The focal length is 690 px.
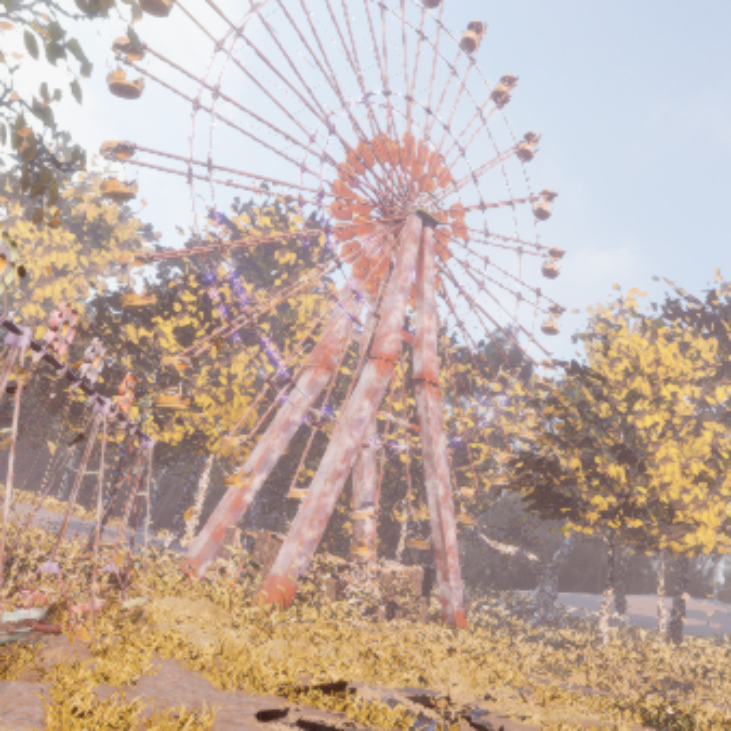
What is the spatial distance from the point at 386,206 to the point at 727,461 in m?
28.3

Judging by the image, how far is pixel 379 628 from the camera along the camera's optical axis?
3654 centimetres

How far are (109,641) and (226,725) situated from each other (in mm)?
6791

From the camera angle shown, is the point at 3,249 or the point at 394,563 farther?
the point at 394,563

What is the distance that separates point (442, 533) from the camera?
44079 millimetres

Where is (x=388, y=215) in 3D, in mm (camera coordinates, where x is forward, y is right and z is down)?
(50202, 1880, -10964)

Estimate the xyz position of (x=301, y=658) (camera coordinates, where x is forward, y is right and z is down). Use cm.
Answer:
(2219, -190, 924)

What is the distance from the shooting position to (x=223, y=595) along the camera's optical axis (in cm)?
2854

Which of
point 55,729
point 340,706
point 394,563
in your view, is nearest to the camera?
point 55,729

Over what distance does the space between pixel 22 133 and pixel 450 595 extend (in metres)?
35.4

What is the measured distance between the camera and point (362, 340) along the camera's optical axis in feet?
161

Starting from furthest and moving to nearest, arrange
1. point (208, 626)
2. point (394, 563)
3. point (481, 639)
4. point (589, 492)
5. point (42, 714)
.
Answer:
point (394, 563), point (481, 639), point (589, 492), point (208, 626), point (42, 714)

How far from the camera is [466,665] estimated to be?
939 inches

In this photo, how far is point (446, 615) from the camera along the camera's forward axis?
43.9 metres

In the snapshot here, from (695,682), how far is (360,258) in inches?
1314

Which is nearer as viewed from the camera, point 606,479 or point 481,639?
point 606,479

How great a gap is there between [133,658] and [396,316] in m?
30.4

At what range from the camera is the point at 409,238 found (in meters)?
46.8

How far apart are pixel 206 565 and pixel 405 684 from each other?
75.3ft

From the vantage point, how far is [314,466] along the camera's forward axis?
75764mm

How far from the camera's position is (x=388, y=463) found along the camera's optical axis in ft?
246

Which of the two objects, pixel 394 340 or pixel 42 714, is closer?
pixel 42 714

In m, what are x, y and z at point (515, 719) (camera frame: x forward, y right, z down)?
(17.72, 3.95, 9.09)
